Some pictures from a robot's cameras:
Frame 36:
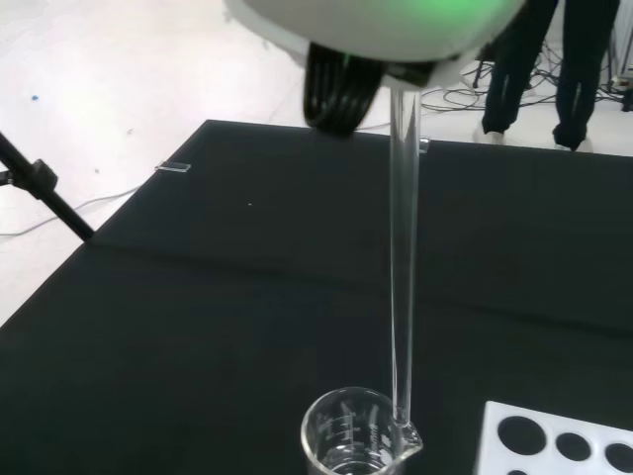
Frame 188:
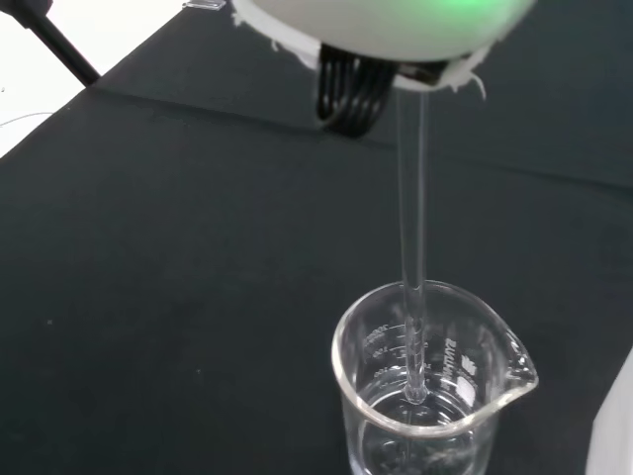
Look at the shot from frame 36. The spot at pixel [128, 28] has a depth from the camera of 368.3 cm.
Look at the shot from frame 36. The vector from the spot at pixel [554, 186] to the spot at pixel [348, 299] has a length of 32.4 cm.
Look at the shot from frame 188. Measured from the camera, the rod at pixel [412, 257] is 38.4 cm away.
